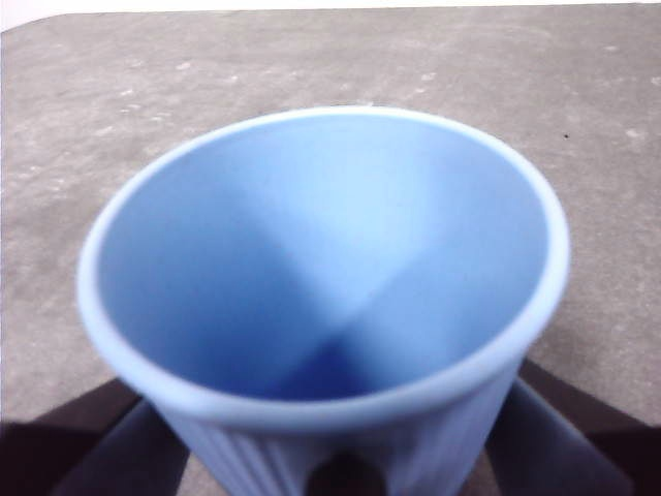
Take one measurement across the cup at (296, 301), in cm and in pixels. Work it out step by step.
Actual span ≈ 7.2 cm
Edge pixels: (79, 301), (558, 301)
Span in the image = 558 - 79 = 479 px
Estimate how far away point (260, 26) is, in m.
0.563
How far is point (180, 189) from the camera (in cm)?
10.1
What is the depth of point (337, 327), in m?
0.139
